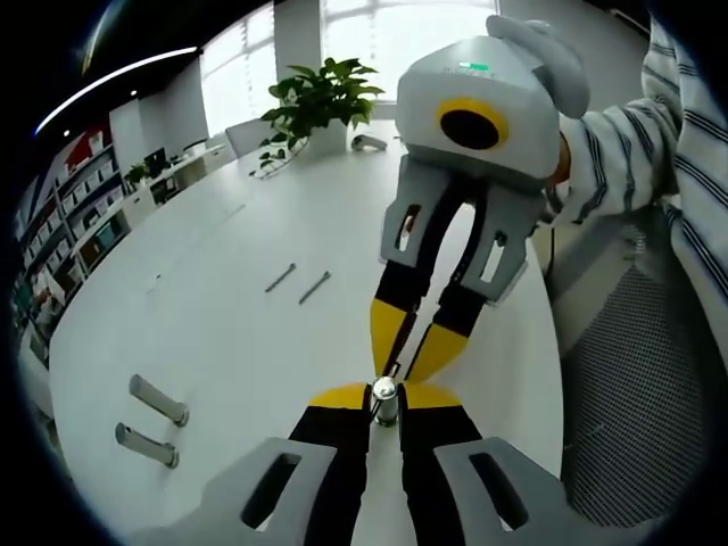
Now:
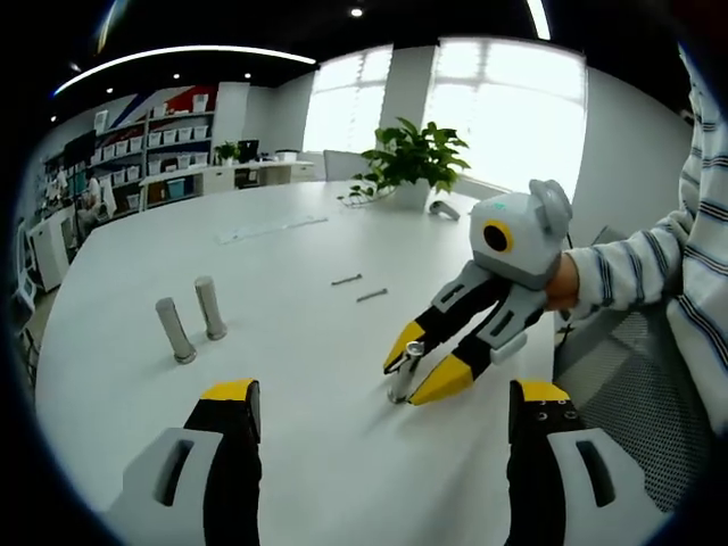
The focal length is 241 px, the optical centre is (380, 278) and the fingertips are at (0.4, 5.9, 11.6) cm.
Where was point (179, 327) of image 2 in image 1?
[144, 440]
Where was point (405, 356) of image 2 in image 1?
[377, 401]
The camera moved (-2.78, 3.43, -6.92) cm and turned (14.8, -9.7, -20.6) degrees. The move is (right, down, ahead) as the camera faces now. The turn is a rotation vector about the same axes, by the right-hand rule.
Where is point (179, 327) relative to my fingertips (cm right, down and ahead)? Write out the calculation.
Same point in image 1: (144, 440)
Lens distortion: too large to triangulate
Depth by eye: about 15.8 cm
Right of the camera: about -18.3 cm
Down from the camera: about 4.5 cm
Offset = (right, down, depth) - fingertips = (-18.3, 4.5, 15.8) - (0.4, 5.9, 11.6) = (-18.7, -1.4, 4.2) cm
Would closing now pinch that exact spot? no
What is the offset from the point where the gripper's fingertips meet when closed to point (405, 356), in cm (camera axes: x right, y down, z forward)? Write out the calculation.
Same point in image 1: (377, 401)
Lens distortion: small
With the camera's turn undone = (377, 401) rotated by (-14.8, 9.7, 20.6) degrees = (357, 488)
Disparity in y = 488 - 356 = 132 px
Pixels from centre = 488 - 278 = 210 px
Depth = (focal length * move down - pixels from centre * move ahead) / disparity = (241 * 3.43 - 210 * (-6.92)) / 132 = (826.63 - (-1453.2)) / 132 = 2279.83 / 132 = 17.3 cm
Right of the camera: about 1.9 cm
Down from the camera: about 5.9 cm
Offset = (right, down, depth) - fingertips = (1.9, 5.9, 17.3) - (0.4, 5.9, 11.6) = (1.5, 0.0, 5.7) cm
Would closing now pinch that exact spot? no
